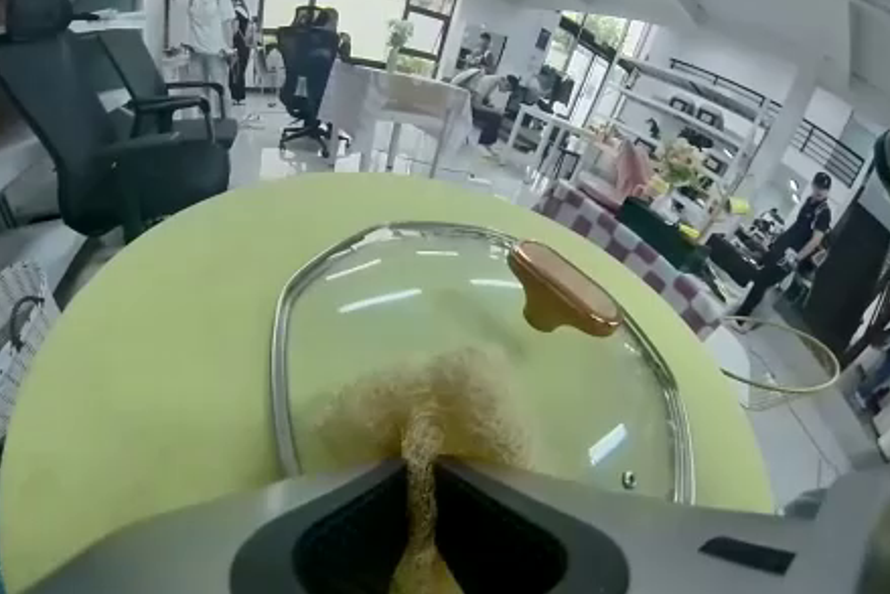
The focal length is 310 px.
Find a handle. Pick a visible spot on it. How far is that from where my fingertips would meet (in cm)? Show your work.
Where the fingertips would meet: pixel (435, 450), depth ≈ 11.0 cm
Handle: pixel (564, 294), depth ≈ 14.8 cm
Ahead = object depth − fingertip depth = 14.8 − 11.0 = 3.8 cm
Right of the fingertips ≈ 6.9 cm
Down from the fingertips ≈ -6.1 cm
Straight-line distance = √(ahead² + right² + down²) = √(3.8² + 6.9² + (-6.1)²) = 10.0 cm
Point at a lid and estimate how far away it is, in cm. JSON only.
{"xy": [479, 331], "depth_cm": 21.4}
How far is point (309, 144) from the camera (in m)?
2.556
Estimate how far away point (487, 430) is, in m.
0.103
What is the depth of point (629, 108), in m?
3.411
